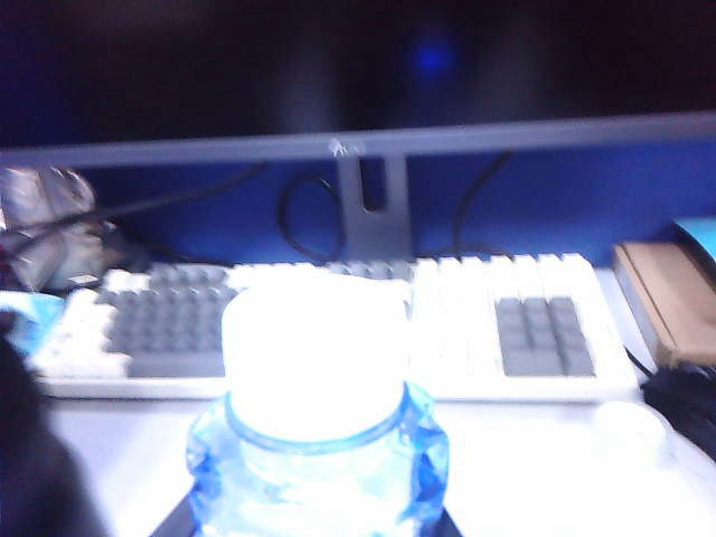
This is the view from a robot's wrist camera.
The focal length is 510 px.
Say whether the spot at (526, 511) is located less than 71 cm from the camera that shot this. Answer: Yes.
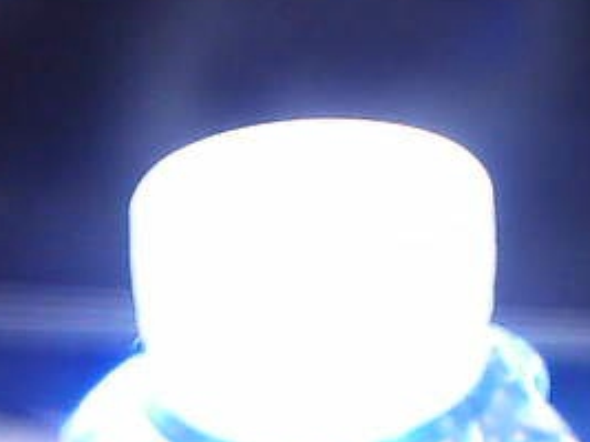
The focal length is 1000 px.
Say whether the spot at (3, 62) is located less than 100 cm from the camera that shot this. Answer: Yes.
